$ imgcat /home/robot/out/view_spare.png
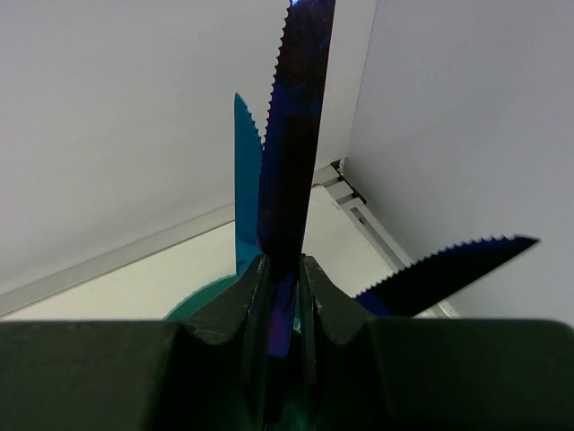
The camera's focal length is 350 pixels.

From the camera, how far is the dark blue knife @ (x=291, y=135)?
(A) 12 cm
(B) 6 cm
(A) 12 cm
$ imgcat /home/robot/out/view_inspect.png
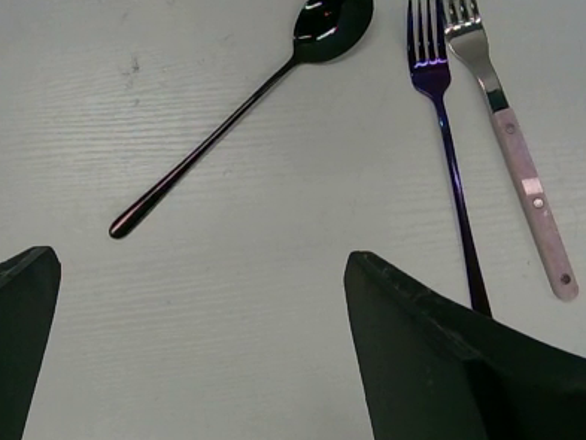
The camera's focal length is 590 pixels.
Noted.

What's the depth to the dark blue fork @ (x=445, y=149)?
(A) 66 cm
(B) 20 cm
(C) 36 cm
(C) 36 cm
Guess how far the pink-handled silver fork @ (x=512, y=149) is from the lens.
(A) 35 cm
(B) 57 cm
(A) 35 cm
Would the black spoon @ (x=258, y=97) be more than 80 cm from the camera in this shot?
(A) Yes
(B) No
(B) No
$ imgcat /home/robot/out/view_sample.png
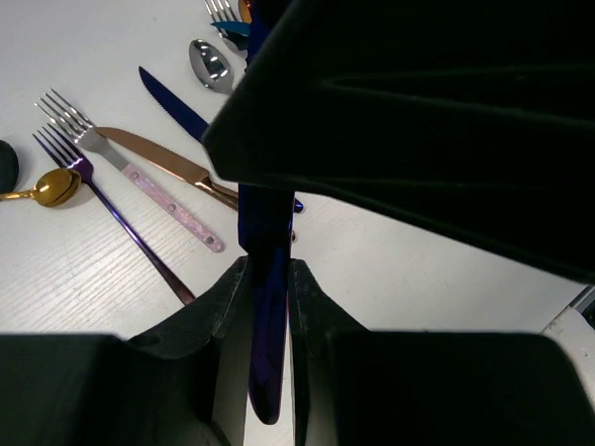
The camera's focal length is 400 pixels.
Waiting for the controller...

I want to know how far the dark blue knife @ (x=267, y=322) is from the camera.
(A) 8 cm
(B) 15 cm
(B) 15 cm
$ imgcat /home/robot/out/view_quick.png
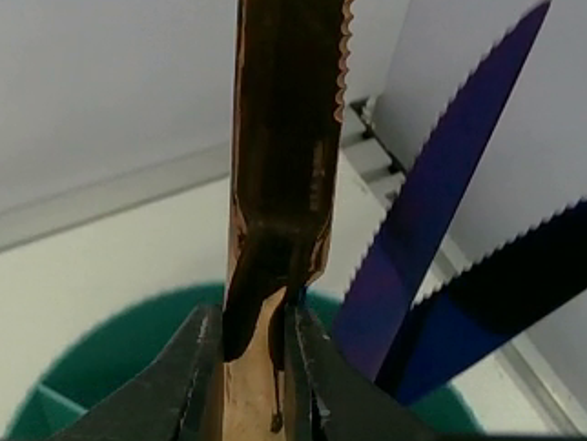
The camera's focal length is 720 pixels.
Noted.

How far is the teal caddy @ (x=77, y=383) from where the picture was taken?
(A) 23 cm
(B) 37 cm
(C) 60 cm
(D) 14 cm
(A) 23 cm
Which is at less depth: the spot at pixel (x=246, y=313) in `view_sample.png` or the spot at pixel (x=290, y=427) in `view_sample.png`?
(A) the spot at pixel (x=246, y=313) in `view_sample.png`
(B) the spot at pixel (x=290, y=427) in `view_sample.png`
(A) the spot at pixel (x=246, y=313) in `view_sample.png`
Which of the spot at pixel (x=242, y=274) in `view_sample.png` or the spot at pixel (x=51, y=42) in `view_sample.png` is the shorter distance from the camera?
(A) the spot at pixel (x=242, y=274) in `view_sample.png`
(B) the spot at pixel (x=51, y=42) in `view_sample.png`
(A) the spot at pixel (x=242, y=274) in `view_sample.png`
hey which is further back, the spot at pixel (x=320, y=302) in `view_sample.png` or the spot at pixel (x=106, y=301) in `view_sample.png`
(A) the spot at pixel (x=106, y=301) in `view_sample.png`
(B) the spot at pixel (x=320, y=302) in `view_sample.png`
(A) the spot at pixel (x=106, y=301) in `view_sample.png`
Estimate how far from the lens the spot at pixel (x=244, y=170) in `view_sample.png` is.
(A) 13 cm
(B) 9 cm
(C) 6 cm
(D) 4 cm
(B) 9 cm
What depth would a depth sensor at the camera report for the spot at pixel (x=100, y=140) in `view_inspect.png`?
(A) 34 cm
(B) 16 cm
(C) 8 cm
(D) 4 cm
(A) 34 cm
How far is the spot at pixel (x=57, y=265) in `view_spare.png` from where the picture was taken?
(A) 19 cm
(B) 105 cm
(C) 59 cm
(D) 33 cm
(D) 33 cm
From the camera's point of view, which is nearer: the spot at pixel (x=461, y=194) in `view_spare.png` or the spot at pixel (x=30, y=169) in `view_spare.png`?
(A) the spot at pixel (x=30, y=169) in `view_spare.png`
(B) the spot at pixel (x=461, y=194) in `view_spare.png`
(A) the spot at pixel (x=30, y=169) in `view_spare.png`
